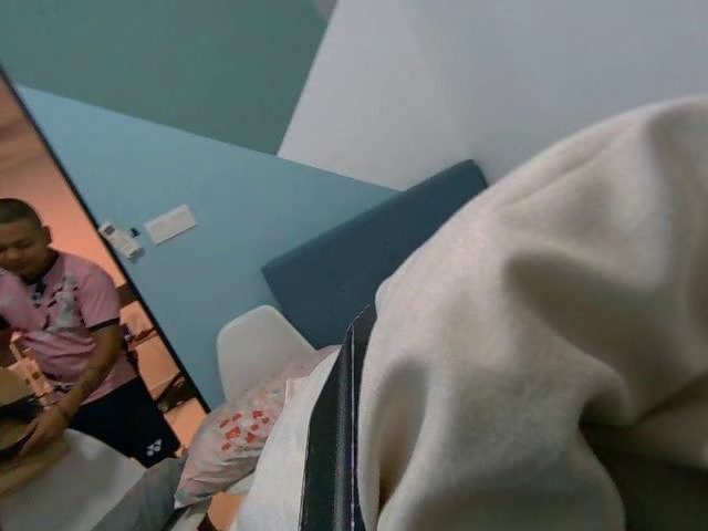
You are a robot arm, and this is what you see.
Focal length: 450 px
Input: Is it the spot at (x=533, y=209) or the spot at (x=202, y=451) that's farther from the camera?
Output: spot at (x=202, y=451)
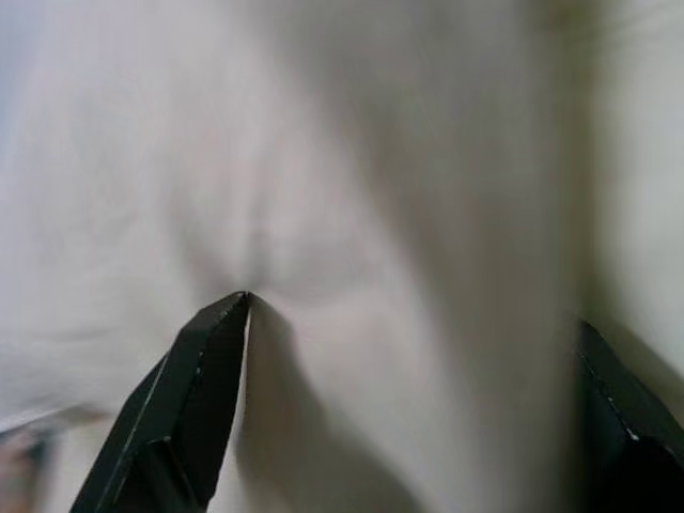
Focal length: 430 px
Input: Is it the spot at (x=149, y=426) or the spot at (x=261, y=400) that's farther from the camera?
Output: spot at (x=261, y=400)
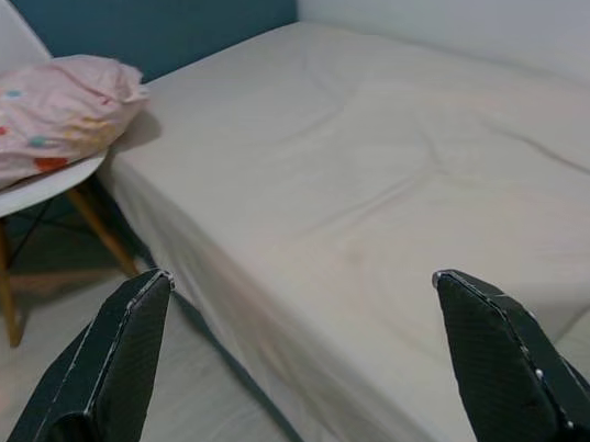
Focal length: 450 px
Input: Is it the pink patterned pillow seen at (x=21, y=129) or the spot at (x=112, y=299) that's farther from the camera?
Output: pink patterned pillow seen at (x=21, y=129)
